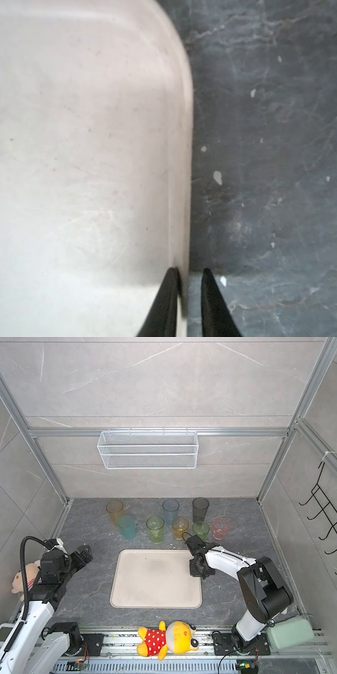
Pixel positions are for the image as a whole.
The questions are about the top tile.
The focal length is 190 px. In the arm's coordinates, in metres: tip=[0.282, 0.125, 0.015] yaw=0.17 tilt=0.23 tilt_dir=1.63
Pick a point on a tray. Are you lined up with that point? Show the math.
Tray: pixel (48, 145)
Going straight down, the gripper lands at: (192, 266)
Offset right in the picture ≈ -0.062 m
Offset up in the picture ≈ 0.061 m
Picture right, in the arm's axes = (cos(yaw), sin(yaw)) = (cos(0.17), sin(0.17)) = (0.986, 0.169)
Picture up, in the arm's axes = (-sin(yaw), cos(yaw)) = (-0.169, 0.986)
Move = offset right × picture right + offset up × picture up = -0.062 × (0.986, 0.169) + 0.061 × (-0.169, 0.986) = (-0.071, 0.050) m
New position = tip + move = (0.282, 0.125) + (-0.071, 0.050) = (0.211, 0.175) m
Distance to move = √((-0.071)² + 0.050²) = 0.087 m
Lined up (within 0.02 m)? 0.087 ≥ 0.02, so no
